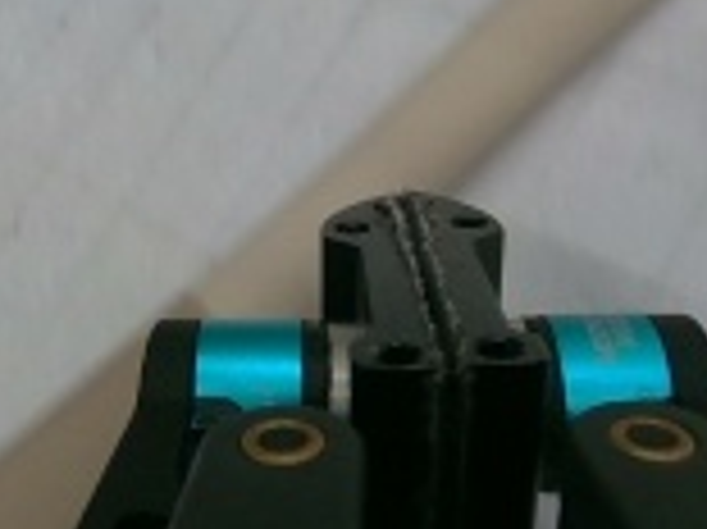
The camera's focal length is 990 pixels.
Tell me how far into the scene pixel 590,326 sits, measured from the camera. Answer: 84 mm
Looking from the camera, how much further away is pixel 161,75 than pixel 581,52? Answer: 30 mm
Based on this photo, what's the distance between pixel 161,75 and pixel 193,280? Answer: 38 mm
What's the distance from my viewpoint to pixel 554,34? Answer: 131 mm
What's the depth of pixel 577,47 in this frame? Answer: 129 mm
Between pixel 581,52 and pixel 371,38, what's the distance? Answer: 31 mm
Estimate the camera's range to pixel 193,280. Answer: 141 mm
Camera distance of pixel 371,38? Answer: 144 mm
